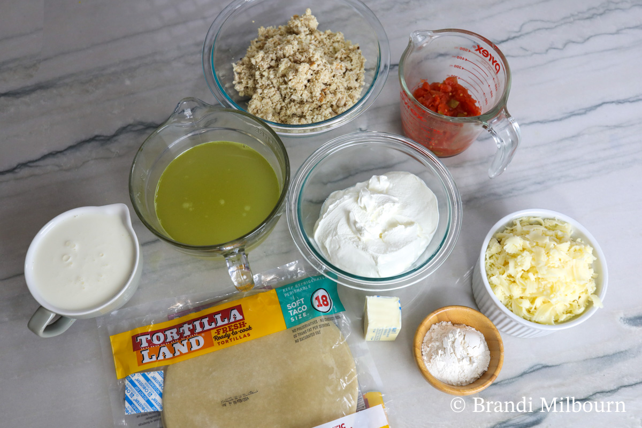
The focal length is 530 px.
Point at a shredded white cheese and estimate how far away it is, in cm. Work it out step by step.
Pixel: (542, 270)
Endpoints: (493, 237), (601, 306)
Apparent span = sqrt((601 - 493)**2 + (306 - 237)**2) = 128 px
Physical span ~ 11.8 cm
Distance = focal length * physical span / apparent span = 530 * 11.8 / 128 = 48.9 cm
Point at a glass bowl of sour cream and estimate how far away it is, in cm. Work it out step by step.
Pixel: (374, 212)
Endpoints: (288, 195), (460, 227)
Apparent span = sqrt((460 - 288)**2 + (227 - 195)**2) = 175 px
Physical span ~ 17.0 cm
Distance = focal length * physical span / apparent span = 530 * 17.0 / 175 = 51.5 cm
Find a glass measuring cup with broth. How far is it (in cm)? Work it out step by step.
Pixel: (211, 183)
Endpoints: (177, 106), (253, 285)
Apparent span = sqrt((253 - 177)**2 + (285 - 106)**2) = 194 px
Physical span ~ 19.3 cm
Distance = focal length * physical span / apparent span = 530 * 19.3 / 194 = 52.7 cm
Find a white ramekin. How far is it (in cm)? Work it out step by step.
Pixel: (504, 312)
Endpoints: (484, 314), (594, 239)
Apparent span = sqrt((594 - 484)**2 + (314 - 239)**2) = 133 px
Physical span ~ 12.6 cm
Distance = focal length * physical span / apparent span = 530 * 12.6 / 133 = 50.2 cm
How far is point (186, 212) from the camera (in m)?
0.522
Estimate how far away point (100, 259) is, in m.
0.499
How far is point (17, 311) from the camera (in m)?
0.546
